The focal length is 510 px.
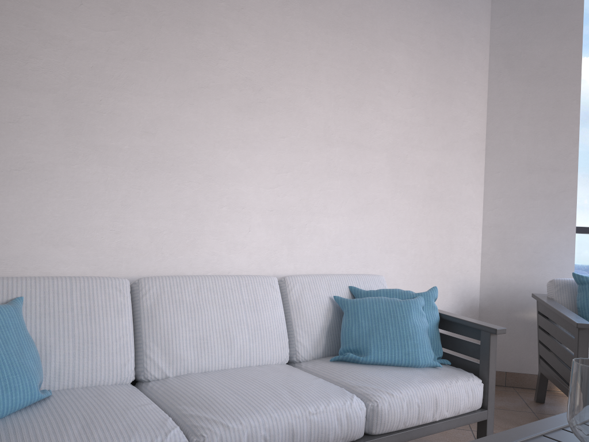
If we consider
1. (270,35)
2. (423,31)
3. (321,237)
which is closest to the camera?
(270,35)

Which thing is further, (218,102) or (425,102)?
(425,102)

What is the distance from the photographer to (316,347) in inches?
89.9

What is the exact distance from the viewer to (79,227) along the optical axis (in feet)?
6.61

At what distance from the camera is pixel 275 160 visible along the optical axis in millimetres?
2529

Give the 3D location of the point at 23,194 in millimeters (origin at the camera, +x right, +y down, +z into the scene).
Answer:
(-1009, -98, 1903)

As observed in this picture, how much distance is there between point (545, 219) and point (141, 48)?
2729 millimetres

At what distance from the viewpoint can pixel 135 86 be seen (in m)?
2.13

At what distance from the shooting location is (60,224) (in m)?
1.97

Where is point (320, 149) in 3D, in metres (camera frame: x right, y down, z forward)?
(0.14, -0.38, 2.69)

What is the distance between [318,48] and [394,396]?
1.76 meters

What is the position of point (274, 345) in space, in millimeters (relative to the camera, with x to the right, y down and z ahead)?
(-87, 527, 2169)

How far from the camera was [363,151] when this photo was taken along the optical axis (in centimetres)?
286

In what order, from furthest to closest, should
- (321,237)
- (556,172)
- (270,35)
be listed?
(556,172) → (321,237) → (270,35)

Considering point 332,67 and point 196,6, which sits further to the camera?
point 332,67

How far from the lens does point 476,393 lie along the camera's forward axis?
213 centimetres

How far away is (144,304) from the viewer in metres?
1.94

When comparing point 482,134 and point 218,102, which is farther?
point 482,134

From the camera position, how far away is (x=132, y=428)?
1.41m

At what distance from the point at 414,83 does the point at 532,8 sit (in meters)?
1.14

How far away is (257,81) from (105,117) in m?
0.76

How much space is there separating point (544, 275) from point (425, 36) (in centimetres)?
174

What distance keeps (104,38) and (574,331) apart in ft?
8.33
